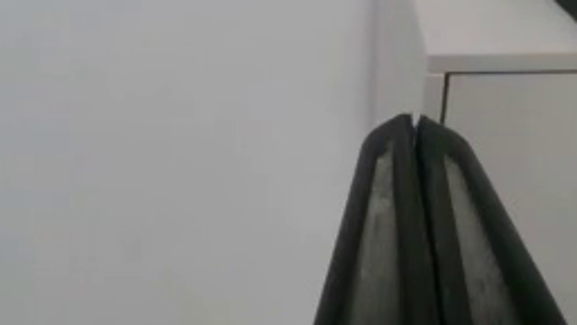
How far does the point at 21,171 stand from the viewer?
63.8 cm

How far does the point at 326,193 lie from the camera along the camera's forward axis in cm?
64.6

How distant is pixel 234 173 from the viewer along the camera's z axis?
25.06 inches

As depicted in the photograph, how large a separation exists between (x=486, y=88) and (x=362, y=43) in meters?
0.27

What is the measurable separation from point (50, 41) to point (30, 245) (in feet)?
0.71

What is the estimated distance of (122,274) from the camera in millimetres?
714

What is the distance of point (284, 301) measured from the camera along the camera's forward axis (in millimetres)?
739

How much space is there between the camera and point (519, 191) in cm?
33.0

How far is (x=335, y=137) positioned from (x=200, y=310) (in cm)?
25.2

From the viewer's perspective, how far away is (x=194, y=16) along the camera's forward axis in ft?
1.81

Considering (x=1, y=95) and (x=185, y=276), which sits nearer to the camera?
(x=1, y=95)

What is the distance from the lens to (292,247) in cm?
69.0

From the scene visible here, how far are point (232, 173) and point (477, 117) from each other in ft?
1.17

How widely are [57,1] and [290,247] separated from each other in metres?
0.30

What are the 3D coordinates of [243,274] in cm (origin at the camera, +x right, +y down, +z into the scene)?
(-4.2, 10.8, 71.2)

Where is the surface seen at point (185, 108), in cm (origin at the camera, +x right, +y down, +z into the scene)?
(-8.2, -4.3, 59.9)

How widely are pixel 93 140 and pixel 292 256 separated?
0.692 ft

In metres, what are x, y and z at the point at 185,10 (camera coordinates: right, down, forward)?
(-0.075, -0.112, 0.549)

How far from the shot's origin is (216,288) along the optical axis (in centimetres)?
72.4
